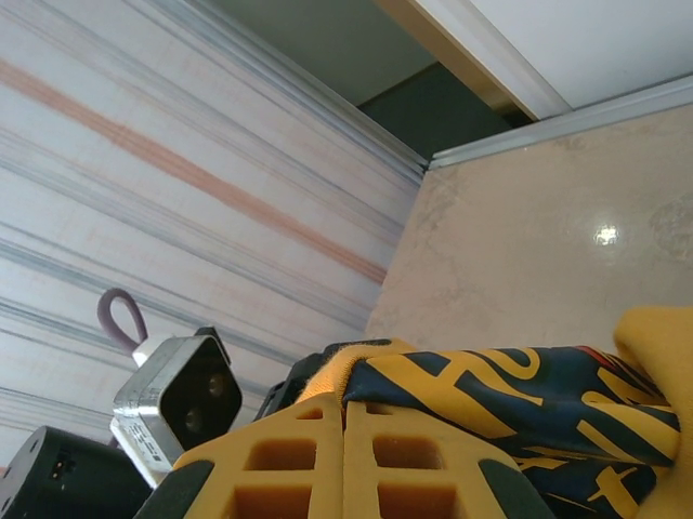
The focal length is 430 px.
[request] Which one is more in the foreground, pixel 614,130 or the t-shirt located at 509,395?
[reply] Looks like the t-shirt located at 509,395.
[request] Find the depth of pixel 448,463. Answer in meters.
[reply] 0.063 meters.
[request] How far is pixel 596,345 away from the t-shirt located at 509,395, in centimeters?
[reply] Just about 42.7 centimeters.
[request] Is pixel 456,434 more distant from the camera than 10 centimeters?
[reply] no
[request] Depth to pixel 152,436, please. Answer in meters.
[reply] That's 0.164 meters.
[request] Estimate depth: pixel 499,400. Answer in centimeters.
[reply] I'd say 8.5 centimeters.
